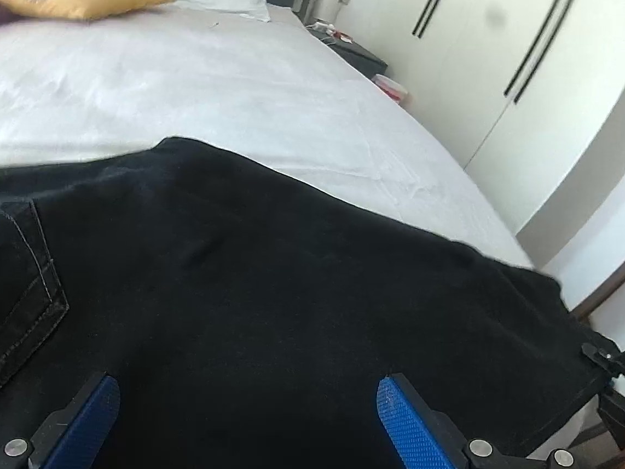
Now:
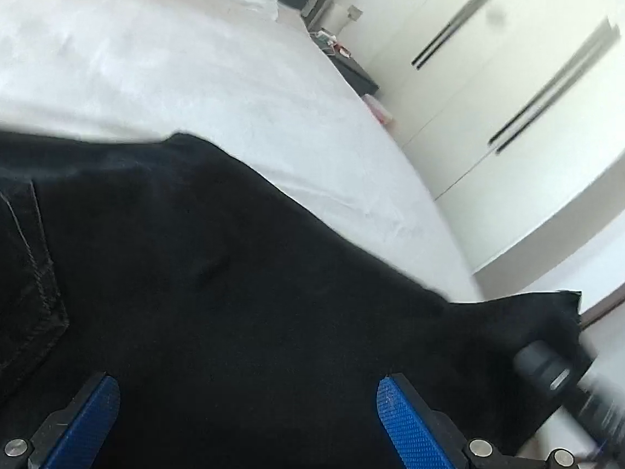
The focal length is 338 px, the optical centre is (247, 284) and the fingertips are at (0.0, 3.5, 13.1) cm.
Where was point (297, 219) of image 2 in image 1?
[292, 192]
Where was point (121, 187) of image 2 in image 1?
[112, 192]
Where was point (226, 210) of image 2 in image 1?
[216, 195]
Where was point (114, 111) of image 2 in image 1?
[111, 134]
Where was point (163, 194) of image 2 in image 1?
[151, 191]
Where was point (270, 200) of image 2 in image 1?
[261, 179]
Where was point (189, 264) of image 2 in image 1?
[183, 245]
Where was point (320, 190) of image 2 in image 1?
[323, 165]
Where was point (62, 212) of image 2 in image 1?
[59, 221]
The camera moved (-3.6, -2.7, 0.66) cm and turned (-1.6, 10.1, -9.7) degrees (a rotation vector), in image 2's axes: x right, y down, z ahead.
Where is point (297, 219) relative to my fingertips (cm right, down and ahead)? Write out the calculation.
Match in image 1: (292, 192)
Lens distortion: small
With the camera's turn undone = (292, 192) rotated by (1.6, -10.1, 9.7) degrees = (248, 187)
Parallax in x = 248 - 297 = -49 px
Pixels from centre = 248 - 247 = 1 px
Depth = (focal length · move right - pixels from centre · move ahead) / parallax = (338 · (-3.6) - 1 · 0.66) / (-49) = (-1216.8 - 0.66) / (-49) = -1217.46 / (-49) = 24.8 cm
Right of the camera ≈ 3.8 cm
Down from the camera ≈ -4.9 cm
From the fingertips = (right, down, depth) - fingertips = (3.8, -4.9, 24.8) - (0.0, 3.5, 13.1) = (3.8, -8.4, 11.7) cm
Is that point where the fingertips would close? no
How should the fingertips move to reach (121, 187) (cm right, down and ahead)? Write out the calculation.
Match in image 1: (112, 192)
Lens distortion: noticeable, but triangulation still works here
With the camera's turn undone = (112, 192) rotated by (1.6, -10.1, 9.7) degrees = (56, 144)
Parallax in x = 56 - 121 = -65 px
Pixels from centre = 56 - 247 = -191 px
Depth = (focal length · move right - pixels from centre · move ahead) / parallax = (338 · (-3.6) - (-191) · 0.66) / (-65) = (-1216.8 - (-126.06)) / (-65) = -1090.74 / (-65) = 16.8 cm
Right of the camera ≈ -6.8 cm
Down from the camera ≈ -5.2 cm
From the fingertips = (right, down, depth) - fingertips = (-6.8, -5.2, 16.8) - (0.0, 3.5, 13.1) = (-6.8, -8.7, 3.7) cm
Is that point where the fingertips would close? no
